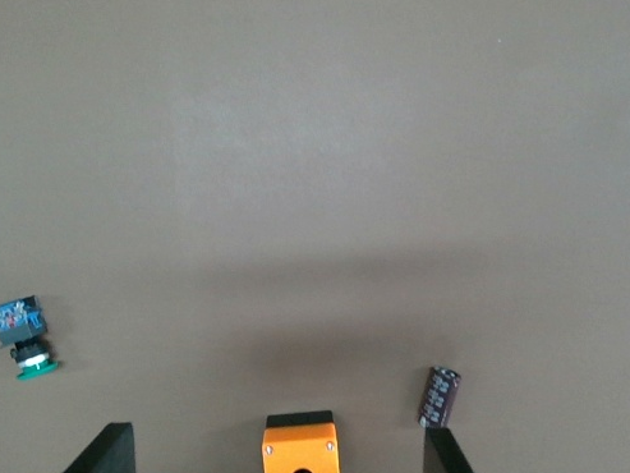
Query: Find the distance between point (78, 148) and the camera. No need to be exact. Reply in plain English.
Result: The camera's distance to point (78, 148) comes out to 49 centimeters.
Query: What is the direct line distance between point (160, 359) and point (47, 324)? No need to be exact. Reply in plain English.
Result: The Euclidean distance from point (160, 359) to point (47, 324) measures 12 centimeters.
Query: I want to know how far point (176, 345) is from the camera. No need to be exact. Reply in plain English.
Result: The range from the camera to point (176, 345) is 51 centimeters.
Query: how far away is point (147, 146) from the camera in this shot
No need to be exact. Reply in plain English.
Result: From the look of it, point (147, 146) is 49 centimeters from the camera.
Query: What's the distance from my viewpoint to point (47, 324)? No need to be exact. Reply in plain English.
Result: From the lens, point (47, 324) is about 50 centimeters away.
